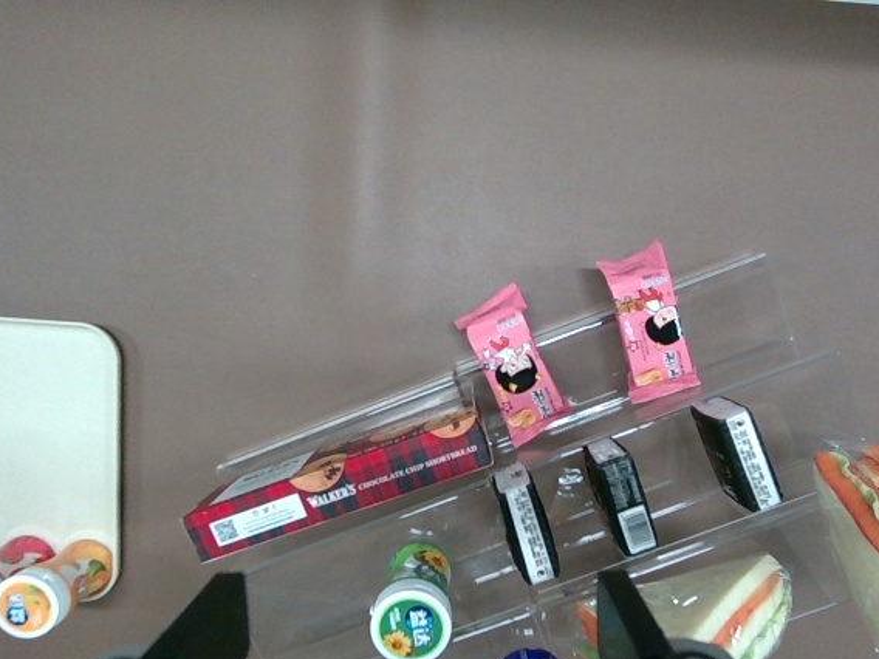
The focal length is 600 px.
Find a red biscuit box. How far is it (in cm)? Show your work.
Position in the image: (344, 488)
Opposite edges: (187, 531), (485, 432)
Span in the image = √((485 - 187)² + (531 - 432)²) = 314 px
True span ≈ 23.9 cm
Depth = focal length · true span / span in the image = 600 · 23.9 / 314 = 45.7 cm
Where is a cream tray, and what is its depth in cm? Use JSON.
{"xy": [34, 418], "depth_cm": 55.4}
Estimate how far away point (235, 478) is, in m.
0.561
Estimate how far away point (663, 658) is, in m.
0.101
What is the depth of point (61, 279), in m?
0.543
